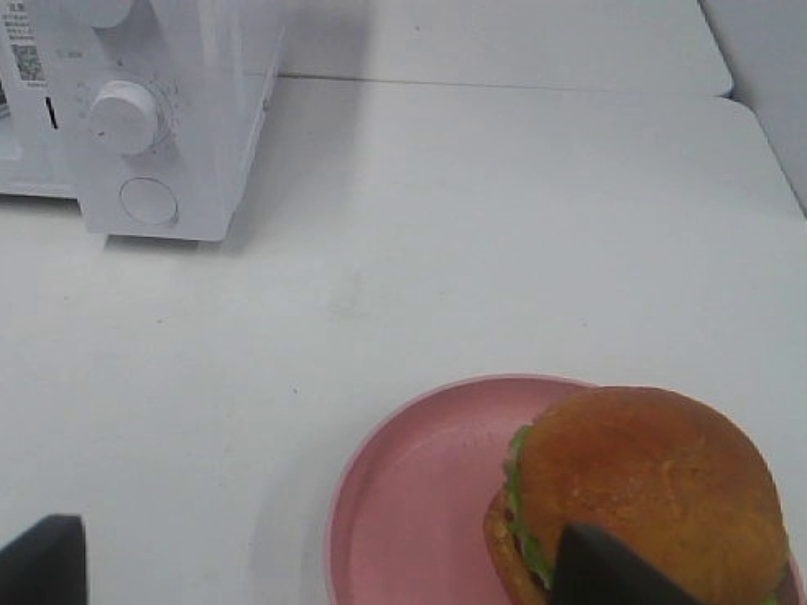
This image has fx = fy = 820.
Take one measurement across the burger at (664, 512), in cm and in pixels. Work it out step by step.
True size ≈ 11.7 cm
Edge pixels: (489, 509), (783, 515)
Size in pixels = √((783 - 489)² + (515 - 509)²) = 294 px
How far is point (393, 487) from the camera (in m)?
0.401
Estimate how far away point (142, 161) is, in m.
0.491
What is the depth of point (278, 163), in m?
0.613
